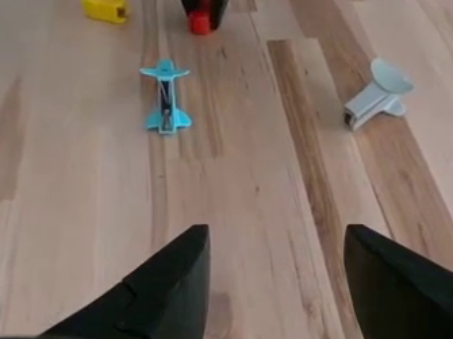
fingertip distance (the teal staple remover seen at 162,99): 22 cm.
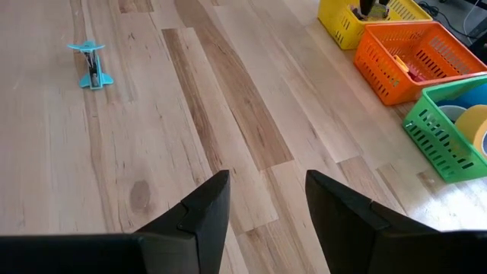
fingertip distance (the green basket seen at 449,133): 26 cm.
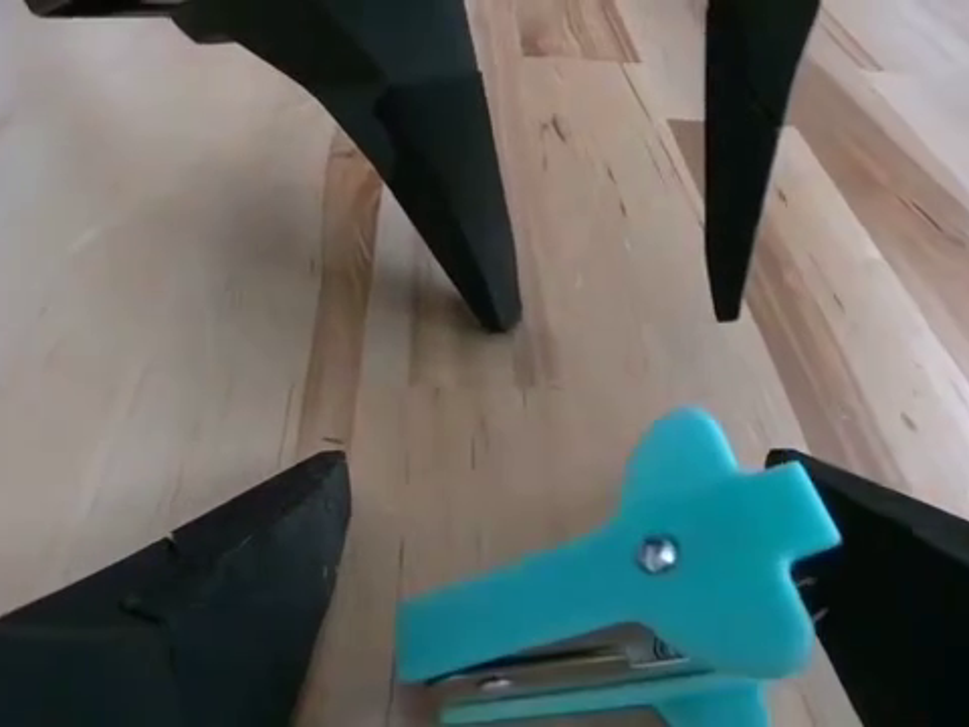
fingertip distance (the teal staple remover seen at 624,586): 4 cm.
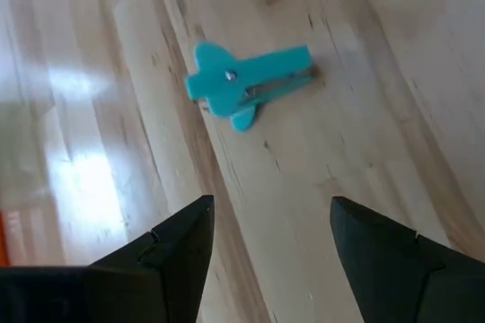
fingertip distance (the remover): 6 cm.
